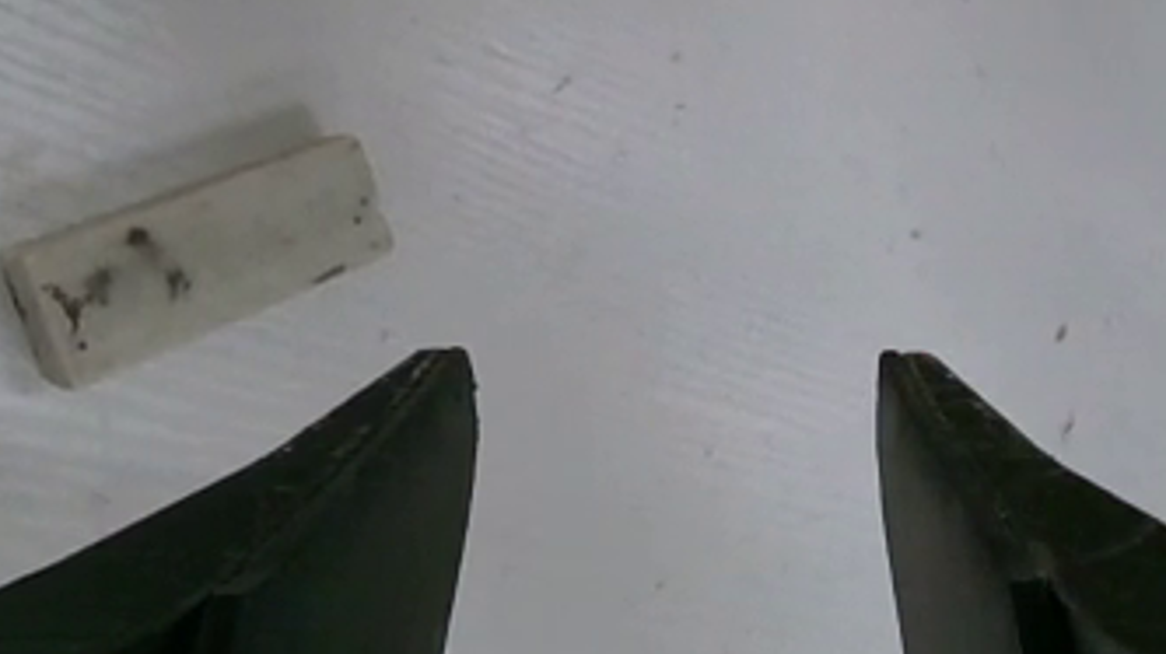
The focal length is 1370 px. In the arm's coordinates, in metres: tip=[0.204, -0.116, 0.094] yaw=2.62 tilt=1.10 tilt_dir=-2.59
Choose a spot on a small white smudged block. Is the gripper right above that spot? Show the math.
Small white smudged block: pixel (194, 260)
Where the gripper would land: (279, 337)
Error right in the image ≈ -0.017 m
Error up in the image ≈ 0.012 m
Image right, in the arm's axes = (cos(yaw), sin(yaw)) = (cos(2.62), sin(2.62)) = (-0.867, 0.498)
Image up, in the arm's axes = (-sin(yaw), cos(yaw)) = (-0.498, -0.867)
Move = error right · image right + error up · image up = -0.017 · (-0.867, 0.498) + 0.012 · (-0.498, -0.867) = (0.009, -0.019) m
Goal = tip + move = (0.204, -0.116) + (0.009, -0.019) = (0.213, -0.135) m
Length of the move = √(0.009² + (-0.019)²) = 0.021 m
Lined up (within 0.02 m)? 0.021 ≥ 0.02, so no
